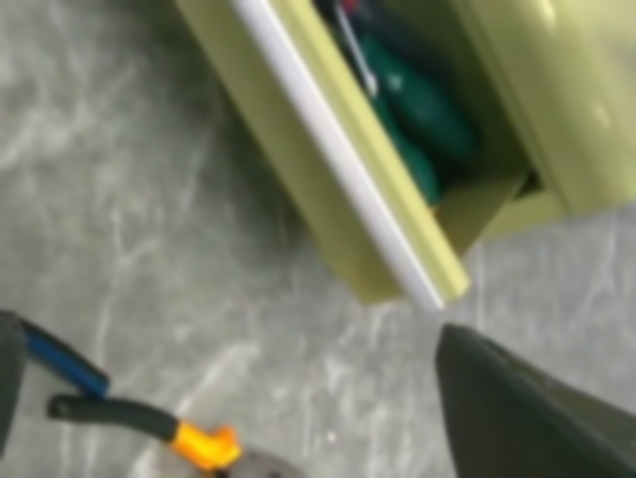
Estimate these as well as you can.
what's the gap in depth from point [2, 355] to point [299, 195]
18.6 centimetres
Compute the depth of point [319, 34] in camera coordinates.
26.7 centimetres
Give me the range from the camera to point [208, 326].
36.8 centimetres
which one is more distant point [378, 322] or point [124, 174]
Point [378, 322]
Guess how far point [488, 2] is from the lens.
31.3 centimetres
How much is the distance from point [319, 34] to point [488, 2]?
8.7 centimetres
